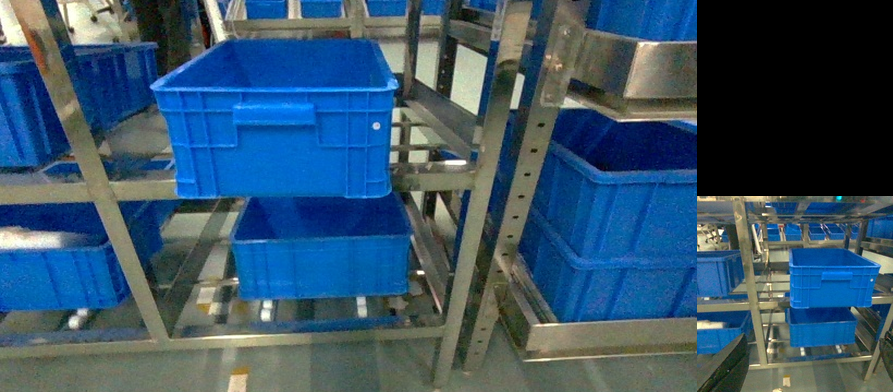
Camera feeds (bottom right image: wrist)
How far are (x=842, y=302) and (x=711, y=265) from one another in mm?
551

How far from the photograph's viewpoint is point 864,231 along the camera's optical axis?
1226 mm

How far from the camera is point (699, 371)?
0.07 m

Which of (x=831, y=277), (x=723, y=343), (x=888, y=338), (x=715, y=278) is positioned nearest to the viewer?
(x=888, y=338)

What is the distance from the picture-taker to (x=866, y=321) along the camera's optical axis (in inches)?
51.69

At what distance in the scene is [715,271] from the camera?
70.2 cm

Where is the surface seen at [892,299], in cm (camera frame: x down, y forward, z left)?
(2.5, 74.0, -44.8)

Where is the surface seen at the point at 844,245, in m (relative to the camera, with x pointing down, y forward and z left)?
(-0.400, 1.337, -0.409)

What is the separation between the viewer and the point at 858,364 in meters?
1.20

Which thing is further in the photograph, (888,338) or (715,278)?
(715,278)

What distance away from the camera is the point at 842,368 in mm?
1172

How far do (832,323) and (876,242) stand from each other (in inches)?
24.78

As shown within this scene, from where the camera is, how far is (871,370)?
100.6cm

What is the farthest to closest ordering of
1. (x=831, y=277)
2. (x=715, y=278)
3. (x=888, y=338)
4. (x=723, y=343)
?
(x=723, y=343) > (x=715, y=278) > (x=831, y=277) > (x=888, y=338)

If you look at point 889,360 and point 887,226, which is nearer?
point 889,360

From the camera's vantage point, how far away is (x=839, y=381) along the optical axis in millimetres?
1082

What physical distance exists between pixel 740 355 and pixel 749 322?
106.4 cm

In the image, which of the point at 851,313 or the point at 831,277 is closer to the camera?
the point at 831,277

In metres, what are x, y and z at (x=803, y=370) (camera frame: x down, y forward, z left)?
(0.549, 1.163, -0.060)

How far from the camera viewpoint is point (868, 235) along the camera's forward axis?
4.435 feet

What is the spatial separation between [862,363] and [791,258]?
100.3cm

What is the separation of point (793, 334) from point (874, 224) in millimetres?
1046

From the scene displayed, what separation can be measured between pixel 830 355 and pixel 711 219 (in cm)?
102.0
